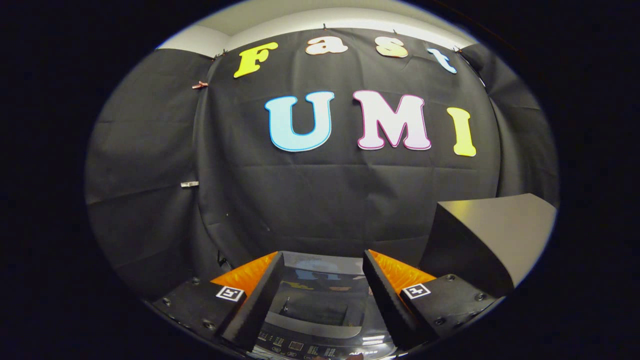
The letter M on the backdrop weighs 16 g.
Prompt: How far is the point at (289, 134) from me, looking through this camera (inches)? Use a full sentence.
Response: The distance from the camera to the point at (289, 134) comes out to 26.9 inches.

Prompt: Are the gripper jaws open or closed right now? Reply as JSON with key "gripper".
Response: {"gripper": "open"}

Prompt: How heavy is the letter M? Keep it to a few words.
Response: 16 g

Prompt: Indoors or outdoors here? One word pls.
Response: Indoors

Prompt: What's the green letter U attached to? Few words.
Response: The U is blue; it's on black cloth.

